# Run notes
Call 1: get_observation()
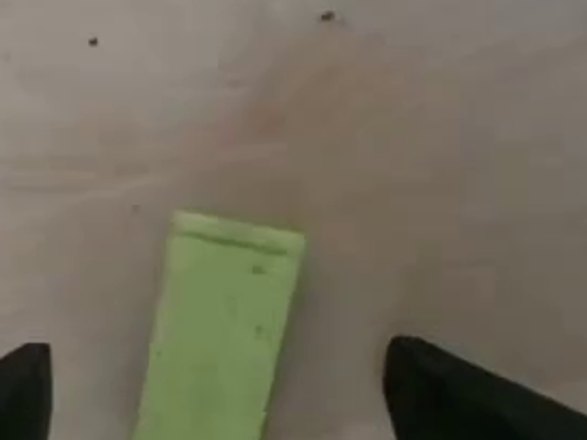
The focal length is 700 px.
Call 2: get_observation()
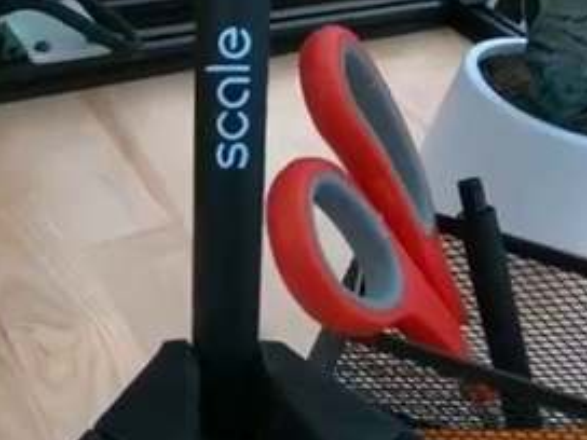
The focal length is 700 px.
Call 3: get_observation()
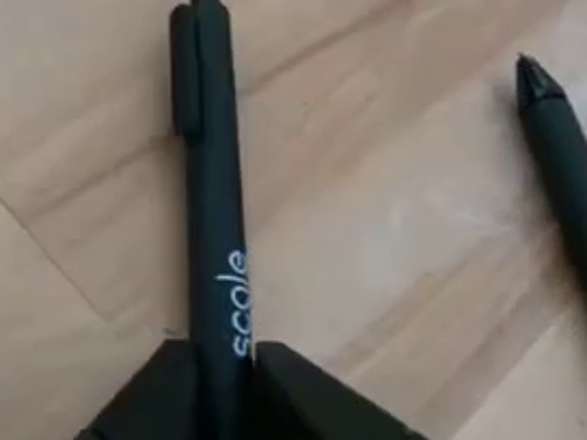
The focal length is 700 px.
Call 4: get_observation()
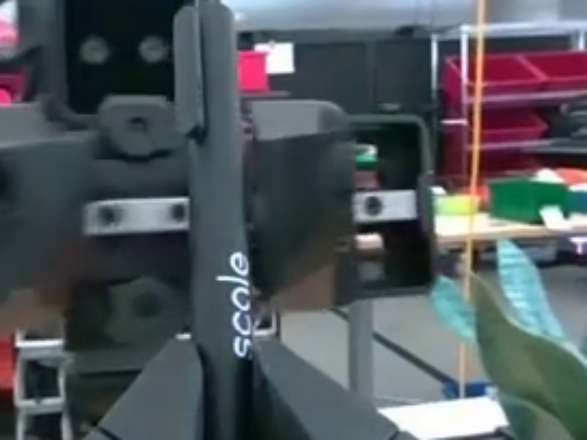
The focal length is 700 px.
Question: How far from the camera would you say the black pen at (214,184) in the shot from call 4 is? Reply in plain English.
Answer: Along the camera's viewing axis, the black pen at (214,184) in the shot from call 4 is 0.111m out.

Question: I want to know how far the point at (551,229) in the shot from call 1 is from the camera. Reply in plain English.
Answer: Relative to the camera, the point at (551,229) in the shot from call 1 sits at a depth of 0.109m.

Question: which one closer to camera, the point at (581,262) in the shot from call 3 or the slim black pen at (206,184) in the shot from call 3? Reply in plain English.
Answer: Of the point at (581,262) in the shot from call 3 and the slim black pen at (206,184) in the shot from call 3, the one in front from the camera's view is the slim black pen at (206,184) in the shot from call 3.

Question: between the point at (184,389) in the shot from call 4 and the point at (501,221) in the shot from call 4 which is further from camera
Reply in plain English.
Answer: Comparing how far the point at (184,389) in the shot from call 4 and the point at (501,221) in the shot from call 4 are from the camera, the farther is the point at (501,221) in the shot from call 4.

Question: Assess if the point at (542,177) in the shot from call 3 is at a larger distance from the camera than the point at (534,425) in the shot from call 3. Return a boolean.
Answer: true

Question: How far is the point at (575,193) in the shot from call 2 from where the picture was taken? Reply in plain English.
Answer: The distance from the camera to the point at (575,193) in the shot from call 2 is 0.341m.

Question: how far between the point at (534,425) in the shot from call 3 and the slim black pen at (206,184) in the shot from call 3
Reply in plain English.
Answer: From the point at (534,425) in the shot from call 3 to the slim black pen at (206,184) in the shot from call 3 it is 0.064m.

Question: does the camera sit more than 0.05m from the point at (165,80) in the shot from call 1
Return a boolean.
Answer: true

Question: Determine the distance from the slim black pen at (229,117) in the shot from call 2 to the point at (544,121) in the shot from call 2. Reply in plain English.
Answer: From the slim black pen at (229,117) in the shot from call 2 to the point at (544,121) in the shot from call 2 it is 0.283m.

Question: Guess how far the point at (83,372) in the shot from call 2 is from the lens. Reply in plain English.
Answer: From the look of it, the point at (83,372) in the shot from call 2 is 0.254m from the camera.

